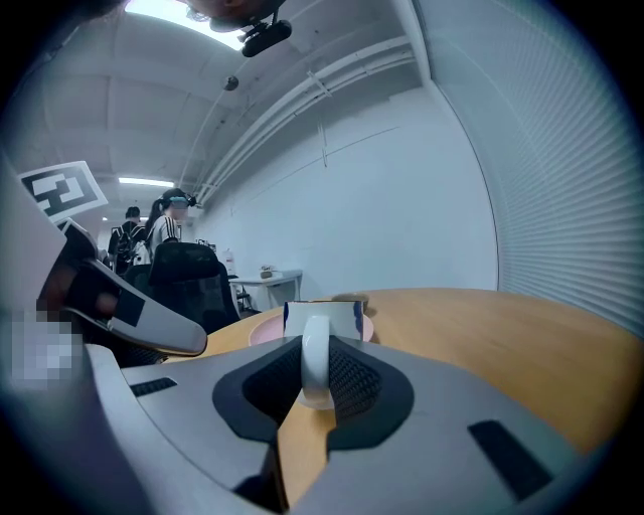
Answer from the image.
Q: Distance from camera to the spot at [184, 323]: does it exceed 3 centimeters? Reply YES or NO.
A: YES
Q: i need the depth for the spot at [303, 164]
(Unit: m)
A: approx. 1.834 meters
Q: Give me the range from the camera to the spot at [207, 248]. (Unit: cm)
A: approx. 65.8 centimeters
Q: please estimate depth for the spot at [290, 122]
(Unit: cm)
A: approx. 200.2 centimeters
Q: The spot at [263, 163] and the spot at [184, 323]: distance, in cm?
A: approx. 307.3 centimeters
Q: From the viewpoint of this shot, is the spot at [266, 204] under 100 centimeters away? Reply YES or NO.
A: NO
